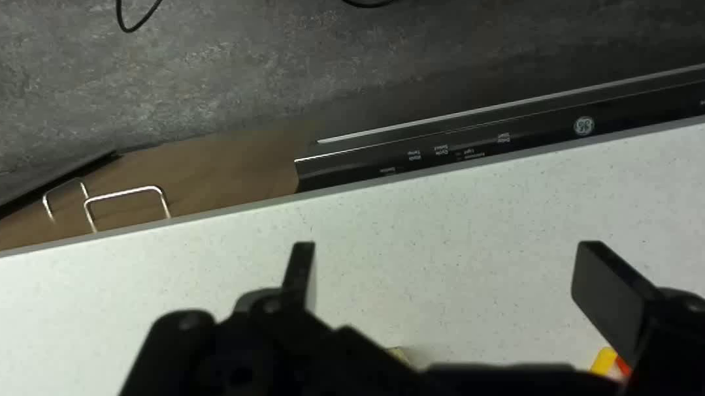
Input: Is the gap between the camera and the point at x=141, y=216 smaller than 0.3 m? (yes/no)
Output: No
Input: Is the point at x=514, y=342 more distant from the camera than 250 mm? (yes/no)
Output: Yes
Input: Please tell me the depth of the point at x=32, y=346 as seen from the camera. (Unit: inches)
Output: That's 21.9 in.
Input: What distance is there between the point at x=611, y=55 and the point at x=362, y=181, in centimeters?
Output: Just about 103.8 cm.
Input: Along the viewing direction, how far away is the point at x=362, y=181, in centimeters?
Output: Its depth is about 53.4 cm.
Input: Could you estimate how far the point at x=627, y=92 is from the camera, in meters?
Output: The point at x=627, y=92 sits about 0.491 m away.
